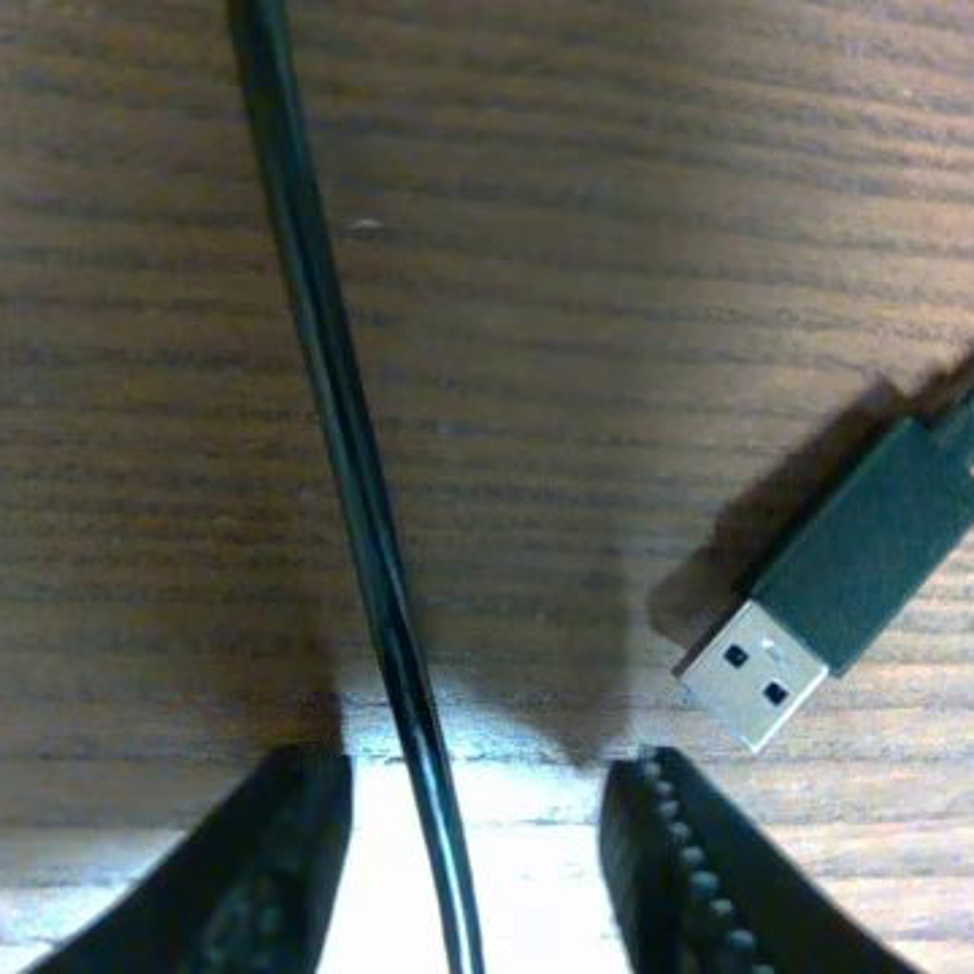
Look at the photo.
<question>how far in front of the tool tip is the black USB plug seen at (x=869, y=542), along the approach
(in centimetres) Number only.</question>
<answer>1.4</answer>
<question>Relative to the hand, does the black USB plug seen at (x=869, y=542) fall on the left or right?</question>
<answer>right</answer>
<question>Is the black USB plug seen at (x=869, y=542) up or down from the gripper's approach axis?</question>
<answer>up</answer>
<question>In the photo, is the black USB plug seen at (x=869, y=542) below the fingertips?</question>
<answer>no</answer>
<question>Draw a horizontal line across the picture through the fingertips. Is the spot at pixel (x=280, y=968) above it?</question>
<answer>no</answer>
